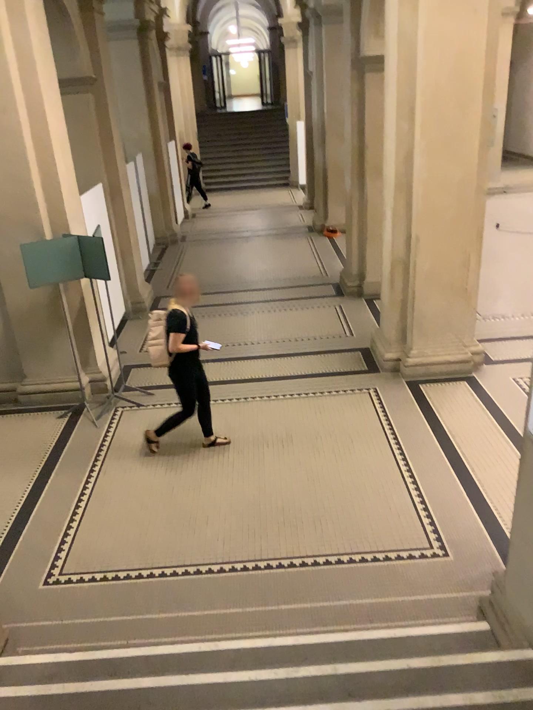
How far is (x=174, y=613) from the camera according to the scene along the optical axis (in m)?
3.65

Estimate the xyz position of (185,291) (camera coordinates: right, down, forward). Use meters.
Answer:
(-0.65, -0.46, 4.81)

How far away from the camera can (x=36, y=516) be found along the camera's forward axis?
4582 millimetres

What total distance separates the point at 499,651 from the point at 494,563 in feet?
3.11

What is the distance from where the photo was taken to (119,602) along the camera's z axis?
3.77 m

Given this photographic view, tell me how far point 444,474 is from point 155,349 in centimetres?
254

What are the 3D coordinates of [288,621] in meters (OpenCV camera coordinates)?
(0.14, 1.62, 3.49)

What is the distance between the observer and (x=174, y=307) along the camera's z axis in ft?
15.7

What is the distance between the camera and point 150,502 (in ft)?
15.3

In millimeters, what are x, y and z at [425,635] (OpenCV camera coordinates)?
(869, 1571, 3217)

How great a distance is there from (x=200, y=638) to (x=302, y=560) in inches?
36.7

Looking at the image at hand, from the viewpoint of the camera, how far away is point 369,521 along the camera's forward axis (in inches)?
170

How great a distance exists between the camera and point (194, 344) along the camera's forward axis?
482 centimetres

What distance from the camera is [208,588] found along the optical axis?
3.84 meters

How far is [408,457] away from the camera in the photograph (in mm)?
4980

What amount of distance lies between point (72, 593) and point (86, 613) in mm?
200

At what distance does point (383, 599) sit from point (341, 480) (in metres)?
1.23
